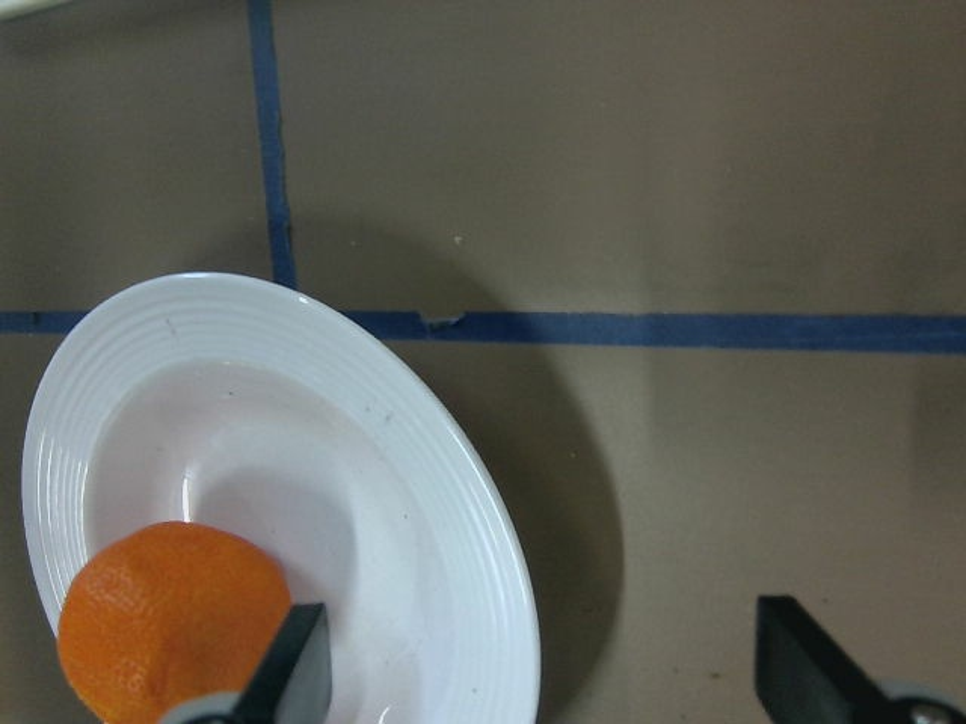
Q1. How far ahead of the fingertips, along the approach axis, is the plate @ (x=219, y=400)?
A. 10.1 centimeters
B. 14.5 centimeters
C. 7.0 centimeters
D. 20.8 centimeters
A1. A

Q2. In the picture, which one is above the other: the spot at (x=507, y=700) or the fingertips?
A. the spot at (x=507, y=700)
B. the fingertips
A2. B

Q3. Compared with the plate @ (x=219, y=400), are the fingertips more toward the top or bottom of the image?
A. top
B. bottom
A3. B

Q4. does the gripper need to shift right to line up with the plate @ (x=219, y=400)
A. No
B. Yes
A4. A

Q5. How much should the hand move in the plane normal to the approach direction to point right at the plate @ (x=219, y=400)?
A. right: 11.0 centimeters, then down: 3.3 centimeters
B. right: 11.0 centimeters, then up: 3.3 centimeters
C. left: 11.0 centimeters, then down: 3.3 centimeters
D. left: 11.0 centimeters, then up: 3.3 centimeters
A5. D

